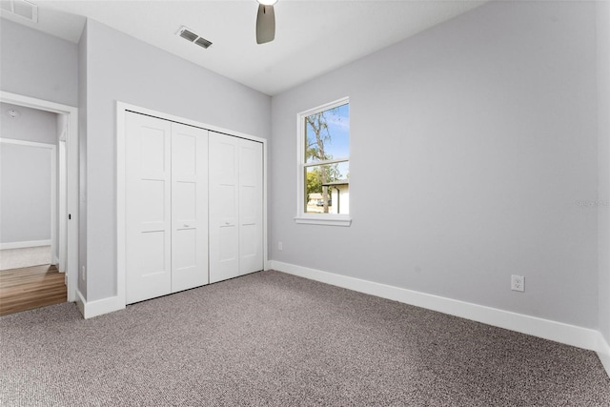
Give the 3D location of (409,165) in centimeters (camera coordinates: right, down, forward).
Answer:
(108, -39, 271)

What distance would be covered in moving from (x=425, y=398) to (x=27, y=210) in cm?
840

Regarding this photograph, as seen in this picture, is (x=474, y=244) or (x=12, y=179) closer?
(x=474, y=244)

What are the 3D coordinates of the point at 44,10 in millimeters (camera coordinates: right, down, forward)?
(-2292, -1693, 2311)

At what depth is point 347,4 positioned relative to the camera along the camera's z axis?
2.26 metres

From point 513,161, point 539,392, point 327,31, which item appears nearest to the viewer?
point 539,392

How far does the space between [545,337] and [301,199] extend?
9.37ft

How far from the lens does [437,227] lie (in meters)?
2.54

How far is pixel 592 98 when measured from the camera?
182 centimetres

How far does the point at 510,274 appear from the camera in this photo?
2.14 metres

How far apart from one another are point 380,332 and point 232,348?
114cm

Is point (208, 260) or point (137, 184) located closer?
point (137, 184)

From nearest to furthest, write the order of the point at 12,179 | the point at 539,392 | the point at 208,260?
the point at 539,392
the point at 208,260
the point at 12,179

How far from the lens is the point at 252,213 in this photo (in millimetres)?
3908

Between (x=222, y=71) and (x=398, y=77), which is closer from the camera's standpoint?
(x=398, y=77)

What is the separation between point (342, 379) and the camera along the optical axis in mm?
1511

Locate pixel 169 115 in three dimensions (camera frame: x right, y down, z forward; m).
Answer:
(-1.53, -0.99, 2.96)

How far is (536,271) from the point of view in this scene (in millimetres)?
2031

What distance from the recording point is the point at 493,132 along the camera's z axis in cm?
222

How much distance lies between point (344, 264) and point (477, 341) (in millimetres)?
1557

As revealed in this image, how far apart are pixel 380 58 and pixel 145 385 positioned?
347cm

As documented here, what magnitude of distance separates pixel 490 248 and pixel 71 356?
3241mm

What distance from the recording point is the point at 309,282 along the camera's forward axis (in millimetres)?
3461
